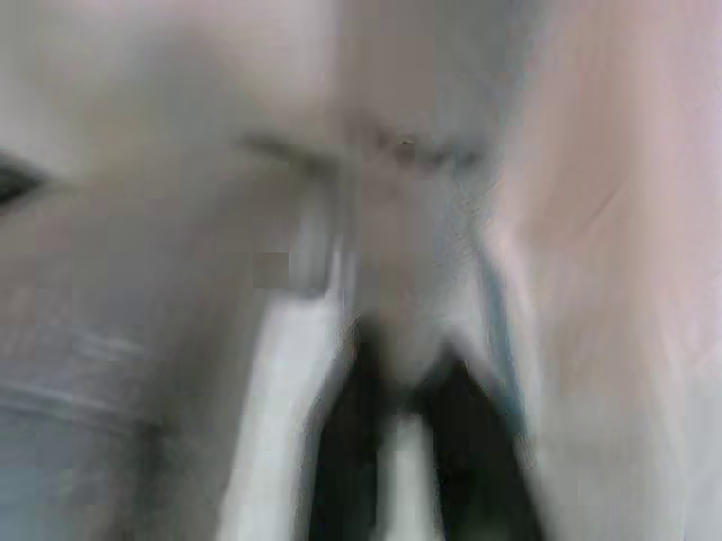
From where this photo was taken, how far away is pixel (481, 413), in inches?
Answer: 2.8 inches.
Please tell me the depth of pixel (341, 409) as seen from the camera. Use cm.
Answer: 7.5 centimetres.
